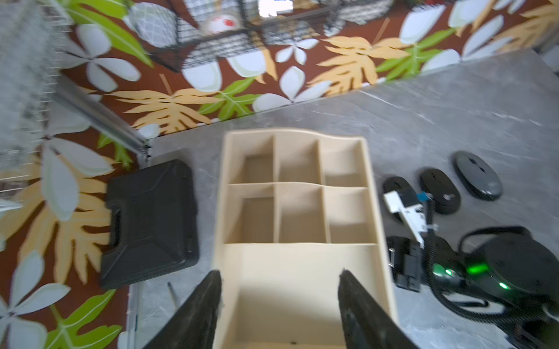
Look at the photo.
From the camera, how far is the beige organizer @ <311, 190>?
22.7 cm
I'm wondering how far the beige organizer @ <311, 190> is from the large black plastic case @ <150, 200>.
38.9 cm
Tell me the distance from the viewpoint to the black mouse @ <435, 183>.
42.5 cm
